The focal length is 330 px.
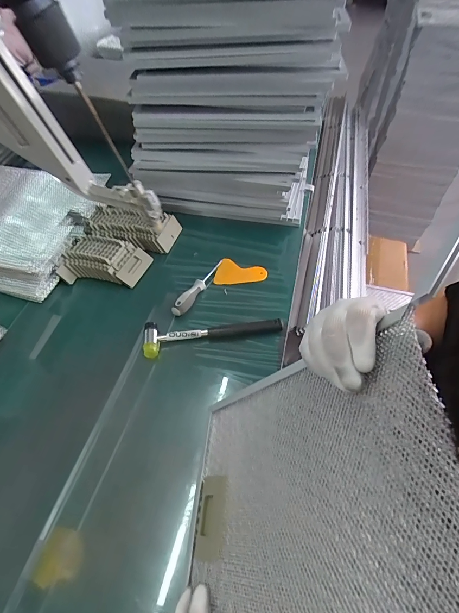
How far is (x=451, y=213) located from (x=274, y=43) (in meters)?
1.114

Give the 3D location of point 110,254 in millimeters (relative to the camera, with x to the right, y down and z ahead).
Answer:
(-238, -105, 653)

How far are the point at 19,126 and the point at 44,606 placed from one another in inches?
40.03

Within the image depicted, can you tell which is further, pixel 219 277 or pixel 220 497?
pixel 219 277

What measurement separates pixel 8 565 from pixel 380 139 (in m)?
1.807

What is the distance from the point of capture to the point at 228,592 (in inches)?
12.80

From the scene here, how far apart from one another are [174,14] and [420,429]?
58.7 centimetres

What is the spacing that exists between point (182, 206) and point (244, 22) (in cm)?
36.3

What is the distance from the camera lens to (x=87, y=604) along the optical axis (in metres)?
0.809

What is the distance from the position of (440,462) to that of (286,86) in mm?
559

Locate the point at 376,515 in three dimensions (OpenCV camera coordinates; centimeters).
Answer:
(10.7, 15.3, 23.9)

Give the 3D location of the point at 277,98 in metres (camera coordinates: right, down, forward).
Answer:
(0.080, -0.348, 0.547)

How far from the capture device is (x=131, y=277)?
2.142ft

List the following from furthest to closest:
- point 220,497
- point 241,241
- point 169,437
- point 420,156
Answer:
point 420,156, point 169,437, point 241,241, point 220,497

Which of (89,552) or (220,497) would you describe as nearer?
(220,497)

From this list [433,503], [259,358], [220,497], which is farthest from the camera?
[259,358]

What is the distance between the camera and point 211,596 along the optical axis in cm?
34.2

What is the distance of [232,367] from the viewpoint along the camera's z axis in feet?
4.011

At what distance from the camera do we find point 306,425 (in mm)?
322

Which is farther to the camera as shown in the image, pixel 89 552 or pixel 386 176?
pixel 386 176

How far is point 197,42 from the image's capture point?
49.1 centimetres

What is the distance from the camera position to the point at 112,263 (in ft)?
2.114

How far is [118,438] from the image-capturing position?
978mm
